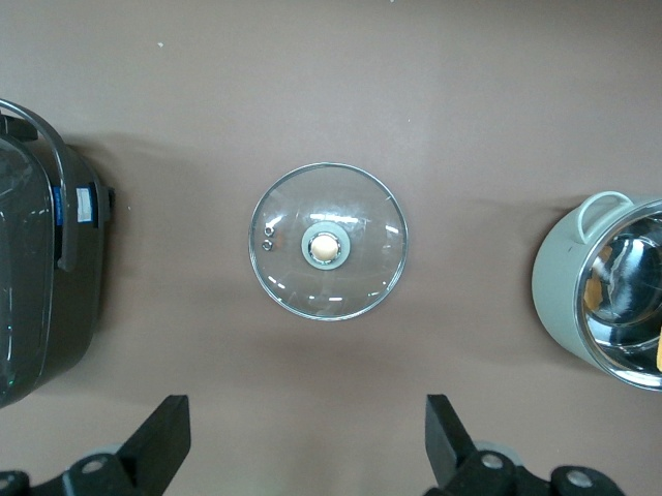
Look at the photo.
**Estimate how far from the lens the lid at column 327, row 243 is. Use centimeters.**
55.3

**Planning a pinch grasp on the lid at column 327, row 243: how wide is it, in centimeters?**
23.8

